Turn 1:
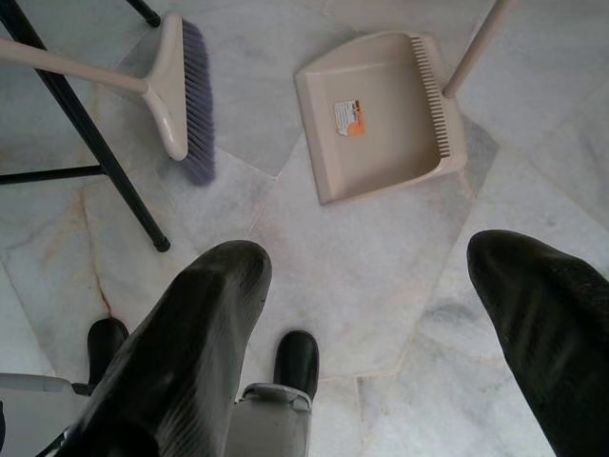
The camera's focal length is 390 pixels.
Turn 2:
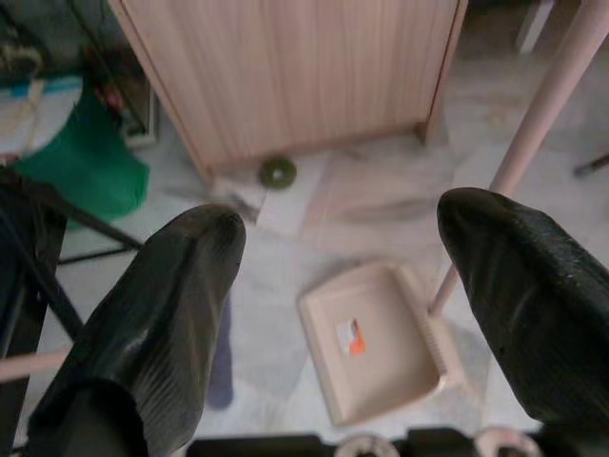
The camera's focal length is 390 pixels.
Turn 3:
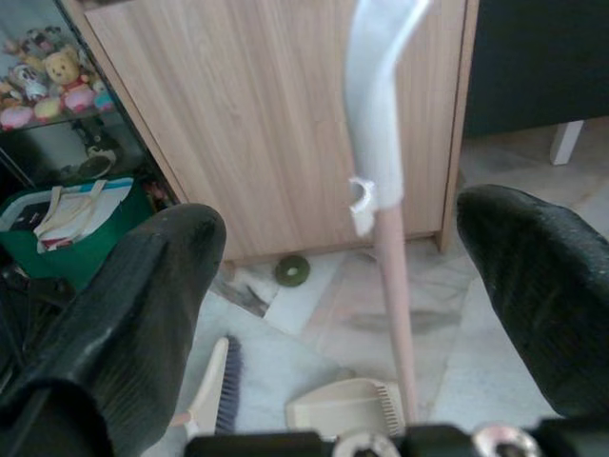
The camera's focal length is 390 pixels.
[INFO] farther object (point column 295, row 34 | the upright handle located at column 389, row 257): Point column 295, row 34
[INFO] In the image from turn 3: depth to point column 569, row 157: 1.065 m
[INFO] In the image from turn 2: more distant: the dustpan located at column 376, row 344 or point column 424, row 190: Point column 424, row 190
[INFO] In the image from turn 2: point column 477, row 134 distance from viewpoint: 0.990 m
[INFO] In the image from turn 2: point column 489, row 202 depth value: 0.083 m
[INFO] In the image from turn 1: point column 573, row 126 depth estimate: 0.677 m
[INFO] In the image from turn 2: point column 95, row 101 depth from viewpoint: 0.885 m
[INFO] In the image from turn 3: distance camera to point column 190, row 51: 0.601 m
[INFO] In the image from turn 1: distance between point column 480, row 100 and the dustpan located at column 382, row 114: 0.181 m
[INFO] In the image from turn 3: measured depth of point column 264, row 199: 0.830 m
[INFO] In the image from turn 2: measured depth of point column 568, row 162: 0.918 m
